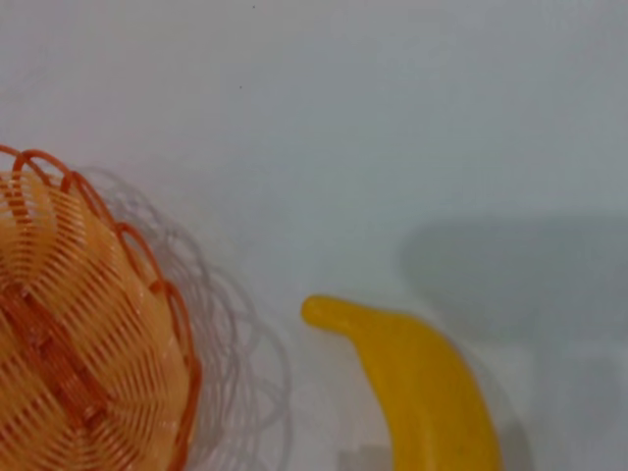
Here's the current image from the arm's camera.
Let me know the depth of the banana at <432, 393>. (in cm) 20.5 cm
Let me know the depth of pixel <447, 222>. (in cm) 26.1 cm
Let me know the depth of pixel <447, 373>. (in cm) 21.1 cm
Let me know the depth of pixel <497, 60>. (in cm) 28.9 cm
Let me know the depth of the basket at <79, 343>. (in cm) 25.8 cm
